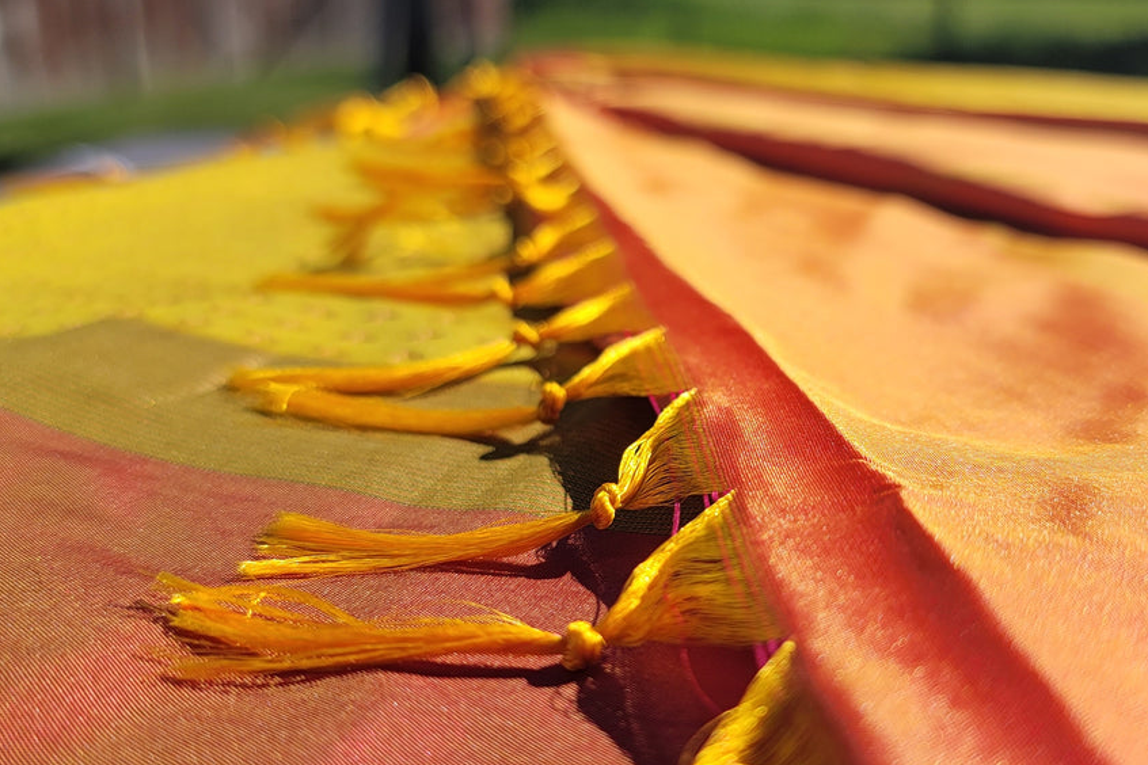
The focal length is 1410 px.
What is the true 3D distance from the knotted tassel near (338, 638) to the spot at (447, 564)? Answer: 2.2 centimetres
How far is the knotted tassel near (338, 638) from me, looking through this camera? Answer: 17.0 centimetres
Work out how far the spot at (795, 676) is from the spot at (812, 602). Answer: 1.1 centimetres
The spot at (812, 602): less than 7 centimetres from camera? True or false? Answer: false
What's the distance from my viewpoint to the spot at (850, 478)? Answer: 18.3 centimetres
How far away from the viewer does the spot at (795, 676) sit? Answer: 15.6 centimetres
